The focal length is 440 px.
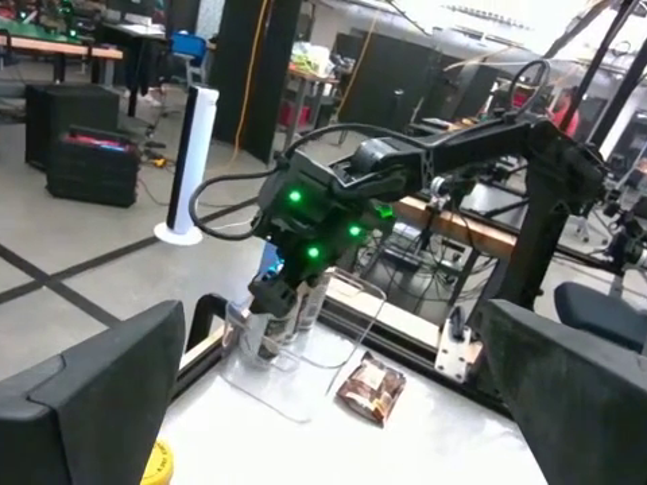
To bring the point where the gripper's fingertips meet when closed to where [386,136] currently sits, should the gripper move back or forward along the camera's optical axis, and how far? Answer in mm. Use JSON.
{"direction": "forward", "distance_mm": 385}

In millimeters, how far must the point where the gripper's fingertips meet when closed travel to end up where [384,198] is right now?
377

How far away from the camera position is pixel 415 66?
451.8cm

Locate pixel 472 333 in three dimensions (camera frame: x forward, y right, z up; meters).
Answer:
(0.845, 0.281, -0.173)

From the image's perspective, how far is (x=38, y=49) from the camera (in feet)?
8.59

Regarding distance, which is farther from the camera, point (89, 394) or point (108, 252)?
point (108, 252)

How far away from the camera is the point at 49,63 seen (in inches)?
133.39

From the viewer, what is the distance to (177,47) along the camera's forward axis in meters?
4.22

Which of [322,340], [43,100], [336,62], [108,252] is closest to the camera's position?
[322,340]

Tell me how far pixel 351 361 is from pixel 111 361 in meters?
0.65

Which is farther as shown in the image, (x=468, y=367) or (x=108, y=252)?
(x=108, y=252)

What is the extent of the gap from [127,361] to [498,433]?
0.69 m

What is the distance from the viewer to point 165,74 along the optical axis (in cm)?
411.7

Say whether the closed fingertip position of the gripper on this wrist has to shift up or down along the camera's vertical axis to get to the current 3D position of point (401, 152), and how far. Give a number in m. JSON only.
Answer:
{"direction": "up", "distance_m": 0.114}

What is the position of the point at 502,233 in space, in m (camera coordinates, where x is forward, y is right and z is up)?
(1.646, 0.654, 0.032)

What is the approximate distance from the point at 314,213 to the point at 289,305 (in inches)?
4.50

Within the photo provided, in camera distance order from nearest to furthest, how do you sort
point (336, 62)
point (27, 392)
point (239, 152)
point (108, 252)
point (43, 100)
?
1. point (27, 392)
2. point (108, 252)
3. point (43, 100)
4. point (239, 152)
5. point (336, 62)

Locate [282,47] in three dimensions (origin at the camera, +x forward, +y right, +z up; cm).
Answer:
(372.9, -35.9, 166.6)

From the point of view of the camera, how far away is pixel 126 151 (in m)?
2.64

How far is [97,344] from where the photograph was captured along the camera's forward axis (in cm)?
7.5

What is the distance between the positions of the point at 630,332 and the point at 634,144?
8.396 ft

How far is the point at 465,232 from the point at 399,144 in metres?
1.24

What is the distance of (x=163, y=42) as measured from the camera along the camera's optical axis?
12.787 ft

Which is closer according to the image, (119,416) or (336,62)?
(119,416)

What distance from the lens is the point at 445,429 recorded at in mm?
624

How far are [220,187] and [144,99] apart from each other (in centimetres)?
180.3

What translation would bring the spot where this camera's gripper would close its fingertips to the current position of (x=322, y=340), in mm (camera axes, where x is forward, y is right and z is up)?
(612, -6, -141)
